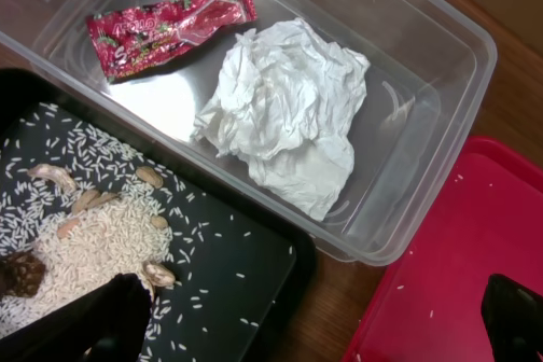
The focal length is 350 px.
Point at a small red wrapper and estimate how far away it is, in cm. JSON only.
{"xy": [141, 35], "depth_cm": 28.8}
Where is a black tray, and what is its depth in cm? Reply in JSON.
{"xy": [8, 93], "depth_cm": 25.6}
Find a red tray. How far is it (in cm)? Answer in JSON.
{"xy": [507, 225], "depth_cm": 34.0}
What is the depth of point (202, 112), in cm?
26.0
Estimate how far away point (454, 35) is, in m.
0.26
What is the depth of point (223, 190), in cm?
28.4
